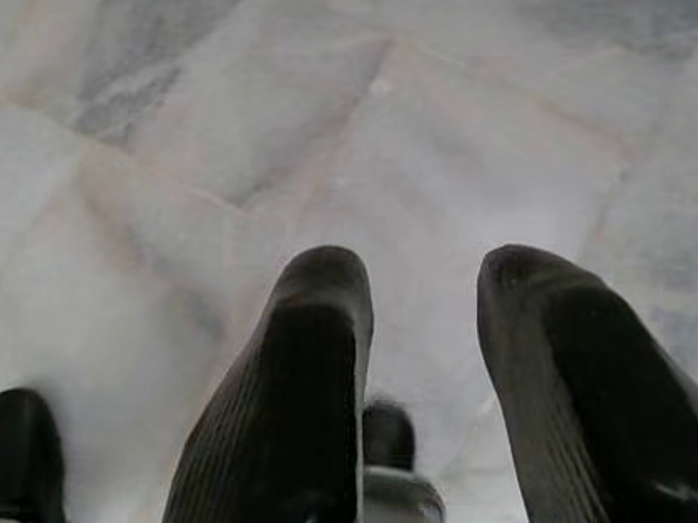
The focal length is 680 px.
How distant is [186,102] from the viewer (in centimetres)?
74.2

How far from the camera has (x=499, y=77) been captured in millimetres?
700

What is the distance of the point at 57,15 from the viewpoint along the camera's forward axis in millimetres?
795

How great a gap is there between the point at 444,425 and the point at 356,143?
0.980 ft

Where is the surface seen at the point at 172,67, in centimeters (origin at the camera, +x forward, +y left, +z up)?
(75.3, 20.2, 22.1)

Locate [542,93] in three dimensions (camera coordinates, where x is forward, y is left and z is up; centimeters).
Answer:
(69.2, -20.0, 17.4)

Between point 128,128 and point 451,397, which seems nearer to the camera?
point 451,397

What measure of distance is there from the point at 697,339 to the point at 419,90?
1.204 ft

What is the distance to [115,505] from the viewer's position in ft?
2.181

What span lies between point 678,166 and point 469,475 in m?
0.366

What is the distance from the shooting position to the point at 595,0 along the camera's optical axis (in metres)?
0.710

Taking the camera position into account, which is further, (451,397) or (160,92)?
(160,92)

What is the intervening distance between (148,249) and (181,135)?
132 millimetres

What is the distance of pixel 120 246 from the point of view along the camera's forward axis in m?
0.720

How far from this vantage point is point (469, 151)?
68.9 cm

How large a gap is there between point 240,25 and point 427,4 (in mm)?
212

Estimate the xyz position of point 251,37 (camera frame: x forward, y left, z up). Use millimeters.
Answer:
(747, 110, 252)

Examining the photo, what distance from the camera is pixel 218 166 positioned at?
0.722 meters

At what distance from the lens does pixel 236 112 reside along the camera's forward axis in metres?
0.731

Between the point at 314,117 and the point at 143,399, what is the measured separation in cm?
34.3
